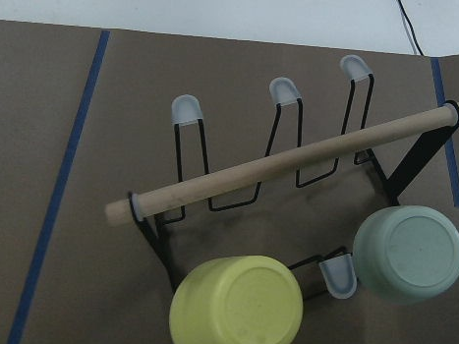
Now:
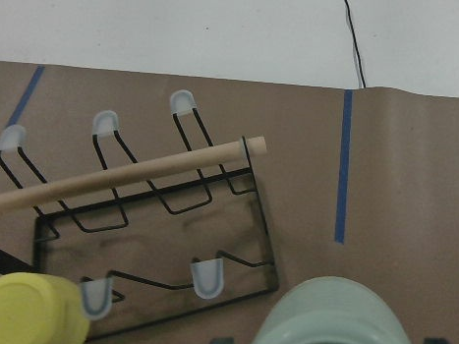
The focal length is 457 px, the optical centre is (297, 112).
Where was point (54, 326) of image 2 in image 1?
[304, 308]
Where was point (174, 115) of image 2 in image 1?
[352, 81]
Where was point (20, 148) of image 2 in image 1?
[200, 121]
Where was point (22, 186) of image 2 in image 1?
[119, 165]
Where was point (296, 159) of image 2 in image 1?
hidden
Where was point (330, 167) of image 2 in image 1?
hidden
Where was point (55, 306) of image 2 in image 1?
[301, 287]
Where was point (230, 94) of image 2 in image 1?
[320, 63]
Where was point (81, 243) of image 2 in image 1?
[204, 223]
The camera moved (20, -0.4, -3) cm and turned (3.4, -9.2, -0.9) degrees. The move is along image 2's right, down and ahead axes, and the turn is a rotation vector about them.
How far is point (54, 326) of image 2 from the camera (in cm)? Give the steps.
Same point in image 1: (304, 308)
Lens distortion: small
With the camera's turn undone = (304, 308) rotated by (-3.4, 9.2, 0.9) degrees = (376, 345)
Shift in x = 376 - 54 = 322 px
Pixels from centre = 376 - 297 = 79 px
Depth = (focal length * move right - pixels from centre * move ahead) / shift = (457 * 20 - 79 * (-3)) / 322 = (9140 - (-237)) / 322 = 9377 / 322 = 29.1 cm
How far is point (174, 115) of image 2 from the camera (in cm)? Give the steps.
Same point in image 1: (352, 81)
Lens distortion: small
With the camera's turn undone = (352, 81) rotated by (-3.4, 9.2, 0.9) degrees = (429, 109)
Shift in x = 429 - 174 = 255 px
Pixels from centre = 429 - 297 = 132 px
Depth = (focal length * move right - pixels from centre * move ahead) / shift = (457 * 20 - 132 * (-3)) / 255 = (9140 - (-396)) / 255 = 9536 / 255 = 37.4 cm
